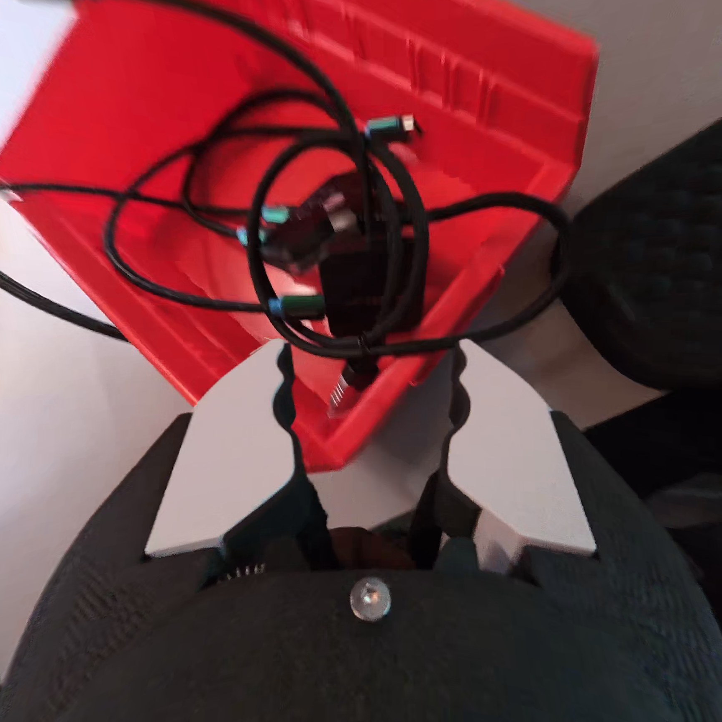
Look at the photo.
From where the picture was taken, pixel (33, 303) is about 6.7 inches away.
The distance between the camera and pixel (327, 62) comes out to 9.2 inches.
The scene depth at pixel (708, 414) is 7.2 inches.
